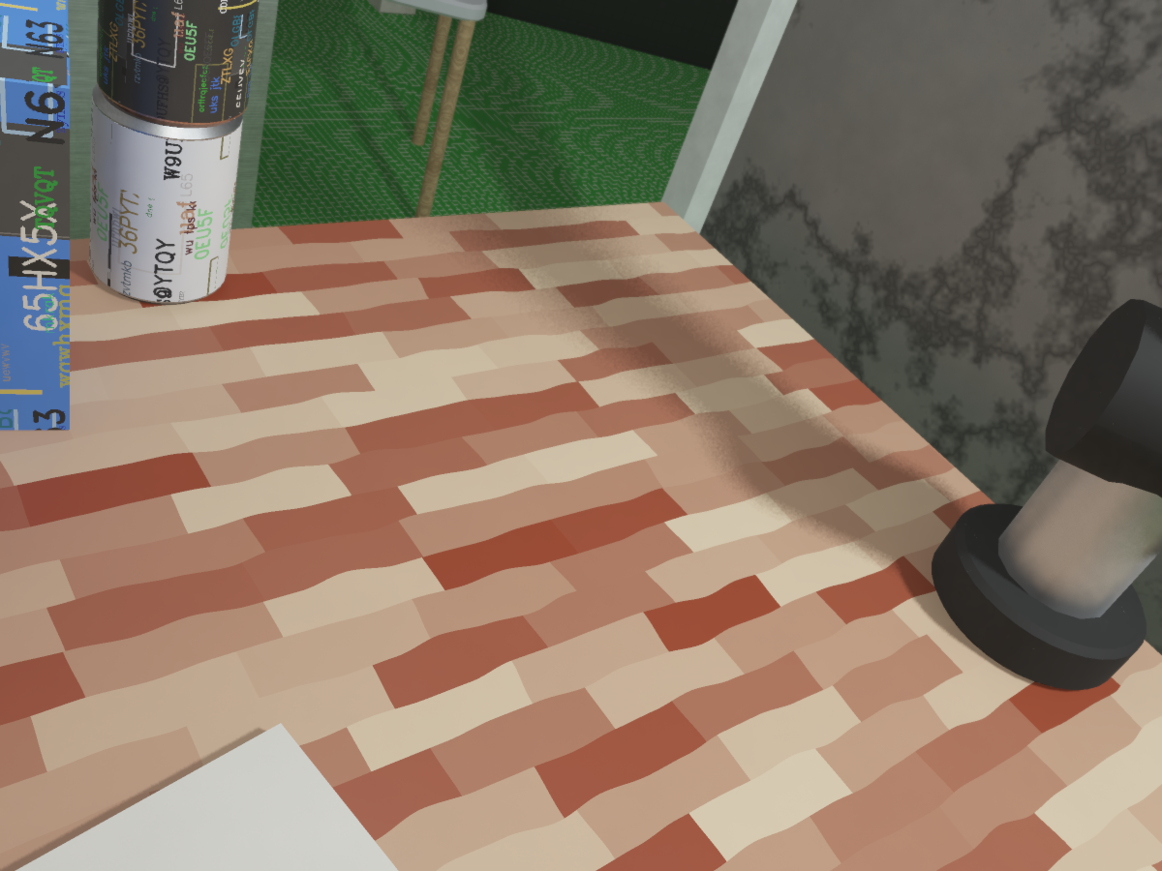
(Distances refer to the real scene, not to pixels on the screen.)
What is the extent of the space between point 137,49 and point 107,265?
12.9 cm

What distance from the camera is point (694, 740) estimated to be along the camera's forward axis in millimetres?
485

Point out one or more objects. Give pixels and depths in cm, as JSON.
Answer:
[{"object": "can", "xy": [160, 204], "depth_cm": 56.0}]

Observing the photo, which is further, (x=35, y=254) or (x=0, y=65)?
(x=35, y=254)

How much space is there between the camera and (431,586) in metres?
0.507

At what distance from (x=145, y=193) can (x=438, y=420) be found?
0.193m

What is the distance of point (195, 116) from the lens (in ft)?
1.758

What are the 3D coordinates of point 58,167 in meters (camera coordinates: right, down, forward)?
(-0.208, -0.107, 0.426)

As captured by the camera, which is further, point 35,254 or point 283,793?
point 35,254

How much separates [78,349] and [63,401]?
67mm

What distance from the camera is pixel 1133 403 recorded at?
0.497 m

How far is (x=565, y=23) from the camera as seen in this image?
3.250 m

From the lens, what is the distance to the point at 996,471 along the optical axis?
78.2 cm

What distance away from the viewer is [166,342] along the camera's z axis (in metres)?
0.583

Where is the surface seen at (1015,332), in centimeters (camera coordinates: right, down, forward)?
(30.5, -7.2, 75.1)

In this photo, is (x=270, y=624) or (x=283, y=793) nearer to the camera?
(x=283, y=793)

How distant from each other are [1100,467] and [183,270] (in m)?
0.492

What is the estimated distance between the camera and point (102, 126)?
21.34 inches
